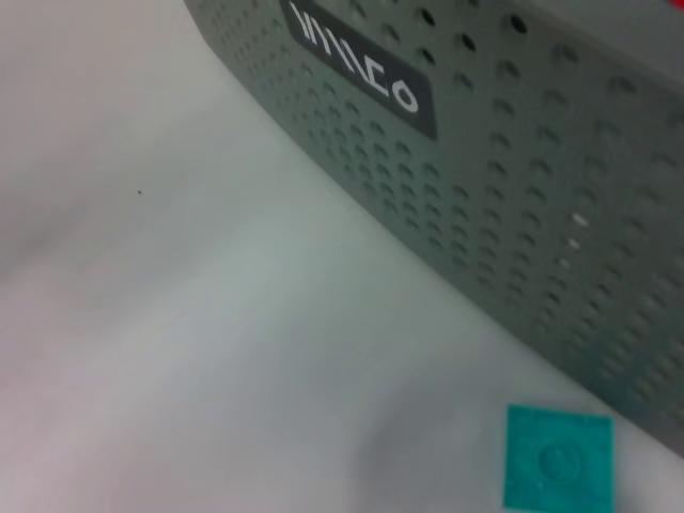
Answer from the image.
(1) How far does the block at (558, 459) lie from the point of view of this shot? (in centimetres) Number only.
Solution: 19.8
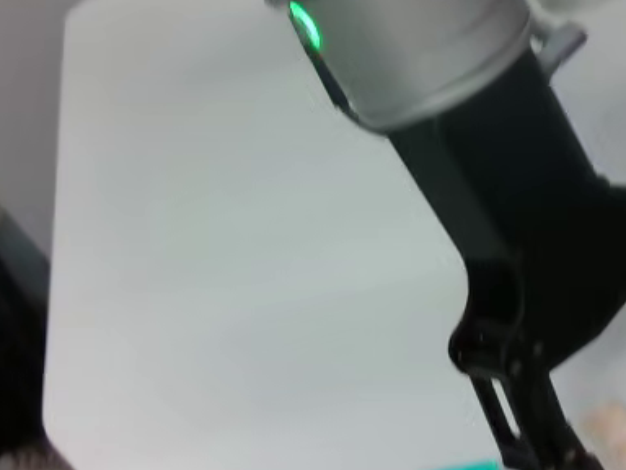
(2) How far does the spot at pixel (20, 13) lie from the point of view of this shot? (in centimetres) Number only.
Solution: 79.9
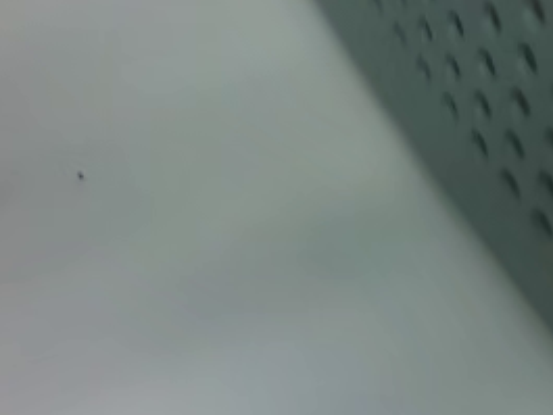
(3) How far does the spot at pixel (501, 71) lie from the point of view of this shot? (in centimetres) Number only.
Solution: 20.1
